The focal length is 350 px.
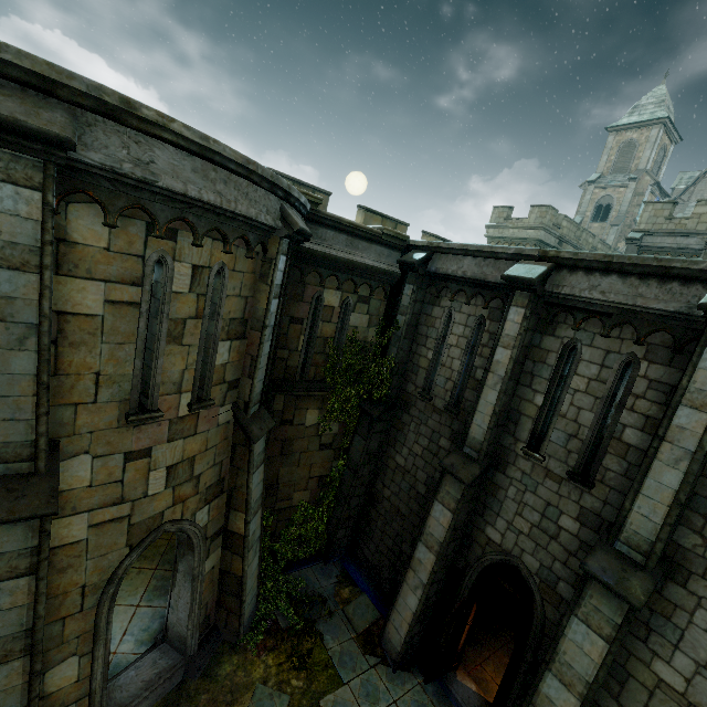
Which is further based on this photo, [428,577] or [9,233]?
[428,577]

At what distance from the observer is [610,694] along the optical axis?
6090 millimetres

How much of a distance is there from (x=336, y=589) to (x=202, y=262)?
9.94 metres

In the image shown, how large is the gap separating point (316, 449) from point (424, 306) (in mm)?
5363

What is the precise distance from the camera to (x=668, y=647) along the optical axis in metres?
5.62

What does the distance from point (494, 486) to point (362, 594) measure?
5236 mm

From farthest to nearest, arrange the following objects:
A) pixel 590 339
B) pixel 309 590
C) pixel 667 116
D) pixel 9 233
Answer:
pixel 667 116 > pixel 309 590 > pixel 590 339 > pixel 9 233

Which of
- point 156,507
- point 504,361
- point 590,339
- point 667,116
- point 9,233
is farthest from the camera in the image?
point 667,116

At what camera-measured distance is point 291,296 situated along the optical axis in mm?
9039

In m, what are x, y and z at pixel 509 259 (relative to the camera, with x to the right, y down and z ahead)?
(3.52, -2.13, 7.96)

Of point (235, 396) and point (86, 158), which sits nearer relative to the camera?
point (86, 158)

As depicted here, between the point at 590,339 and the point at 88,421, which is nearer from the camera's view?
the point at 88,421

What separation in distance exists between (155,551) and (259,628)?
3.98 meters

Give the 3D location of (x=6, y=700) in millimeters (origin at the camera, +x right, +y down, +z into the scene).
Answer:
(-4611, 4611, 4691)

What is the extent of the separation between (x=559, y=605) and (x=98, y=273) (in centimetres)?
972

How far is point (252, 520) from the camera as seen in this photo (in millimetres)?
8141

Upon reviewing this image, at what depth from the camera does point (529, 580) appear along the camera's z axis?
732 centimetres

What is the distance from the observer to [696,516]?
5.54 metres

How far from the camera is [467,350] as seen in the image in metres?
9.07

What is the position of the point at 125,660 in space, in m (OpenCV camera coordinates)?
(-4.97, 6.68, 7.71)

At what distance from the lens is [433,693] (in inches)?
330

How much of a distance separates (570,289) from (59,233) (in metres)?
8.29

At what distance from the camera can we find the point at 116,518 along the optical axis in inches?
224
